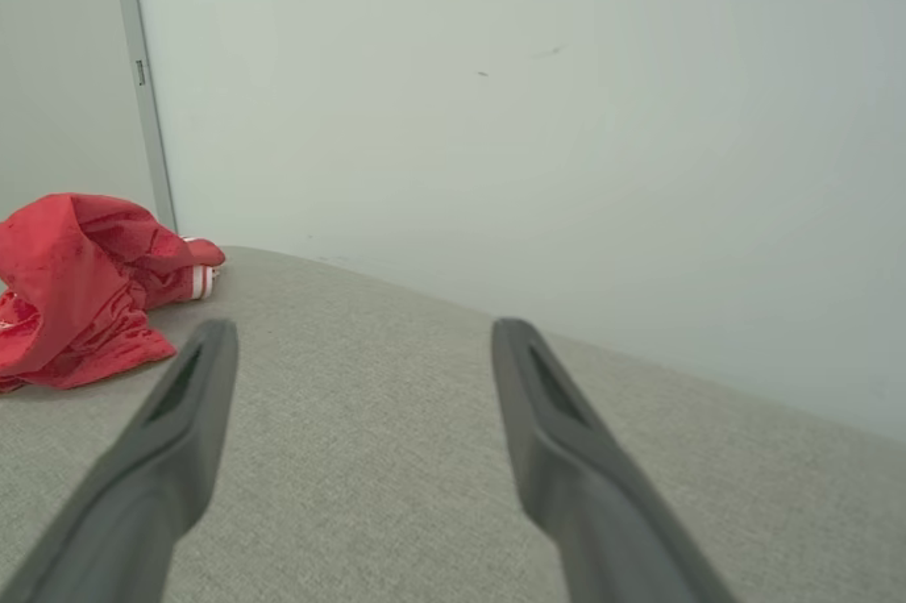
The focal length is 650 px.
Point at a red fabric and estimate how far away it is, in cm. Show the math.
Location: (90, 263)
Edge pixels: (44, 383), (125, 200)
Size in pixels = sqrt((125 - 44)^2 + (383 - 200)^2) = 200 px
Actual size: about 12.7 cm
Distance = focal length * actual size / size in pixels = 650 * 12.7 / 200 = 41.3 cm
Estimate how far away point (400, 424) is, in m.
0.355
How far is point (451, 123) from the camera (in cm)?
68.1
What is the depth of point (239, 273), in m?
0.590
